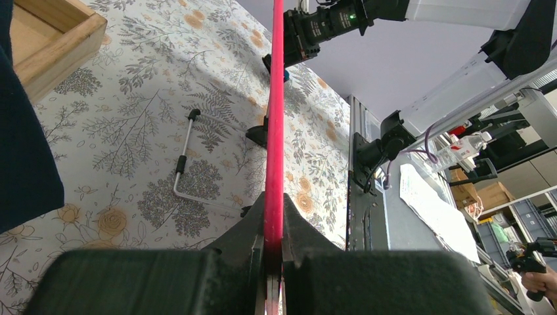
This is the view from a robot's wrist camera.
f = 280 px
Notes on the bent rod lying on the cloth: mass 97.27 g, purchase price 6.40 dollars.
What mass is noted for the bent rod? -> The bent rod's noted mass is 97.27 g.
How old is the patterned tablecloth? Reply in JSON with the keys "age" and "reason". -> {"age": null, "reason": "The photo does not show how old the tablecloth is."}
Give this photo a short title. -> Robot workspace with a floral tablecloth
Does the spot at [80, 166] appear deeper in the image than the bent metal prop located at [184, 158]? -> No
The spot at [178, 127] and the bent metal prop located at [184, 158]: distance (cm)? -> 5.7 centimetres
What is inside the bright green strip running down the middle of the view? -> The strip is pinkish red, not green.
